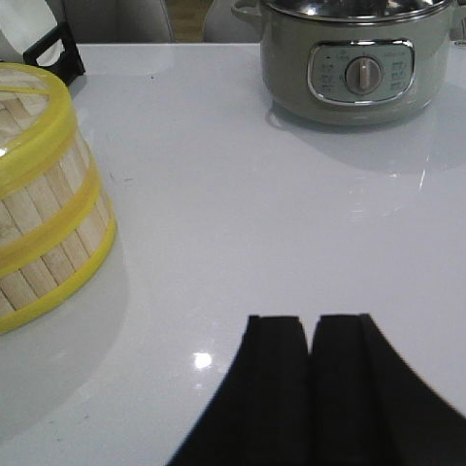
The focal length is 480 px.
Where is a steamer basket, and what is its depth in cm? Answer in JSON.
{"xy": [56, 222], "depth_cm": 38.5}
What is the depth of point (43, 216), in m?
0.372
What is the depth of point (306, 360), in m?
0.100
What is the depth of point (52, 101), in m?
0.391
